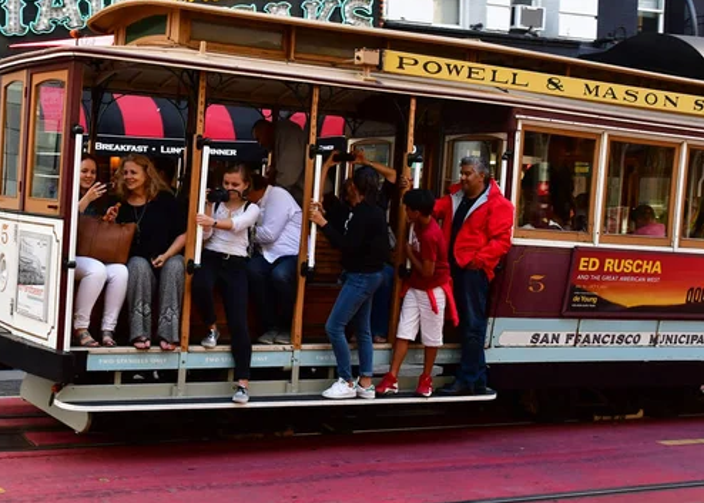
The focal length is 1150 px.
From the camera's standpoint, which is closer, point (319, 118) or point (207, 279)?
point (207, 279)

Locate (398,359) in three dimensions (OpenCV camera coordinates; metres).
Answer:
(0.37, 0.87, 9.20)

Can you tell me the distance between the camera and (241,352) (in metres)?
8.41

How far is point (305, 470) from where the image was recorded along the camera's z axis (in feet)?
26.4

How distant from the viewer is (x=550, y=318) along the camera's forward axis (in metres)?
9.90

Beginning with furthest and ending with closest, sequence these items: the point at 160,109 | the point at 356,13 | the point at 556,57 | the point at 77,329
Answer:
the point at 356,13, the point at 160,109, the point at 556,57, the point at 77,329

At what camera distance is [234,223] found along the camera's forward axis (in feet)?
27.4

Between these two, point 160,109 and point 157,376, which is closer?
point 157,376

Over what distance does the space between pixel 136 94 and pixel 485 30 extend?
34.3 ft

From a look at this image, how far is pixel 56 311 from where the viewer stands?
7.78 metres

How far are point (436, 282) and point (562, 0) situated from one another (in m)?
12.2

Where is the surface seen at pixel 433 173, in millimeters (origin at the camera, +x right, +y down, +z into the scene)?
(743, -710, 10393)

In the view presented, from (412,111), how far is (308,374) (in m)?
2.31

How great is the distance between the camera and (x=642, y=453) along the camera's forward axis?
9389 mm

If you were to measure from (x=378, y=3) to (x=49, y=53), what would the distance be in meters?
11.3

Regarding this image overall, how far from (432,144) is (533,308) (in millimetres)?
1785

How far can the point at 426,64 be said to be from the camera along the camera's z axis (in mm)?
9257

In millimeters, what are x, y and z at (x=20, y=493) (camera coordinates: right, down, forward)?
(-2008, 1468, 7023)

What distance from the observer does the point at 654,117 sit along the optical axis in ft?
33.7

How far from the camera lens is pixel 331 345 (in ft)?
29.6

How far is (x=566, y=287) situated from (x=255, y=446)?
305 centimetres

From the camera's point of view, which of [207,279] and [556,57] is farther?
[556,57]

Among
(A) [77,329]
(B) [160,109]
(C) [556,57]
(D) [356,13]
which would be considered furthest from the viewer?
(D) [356,13]
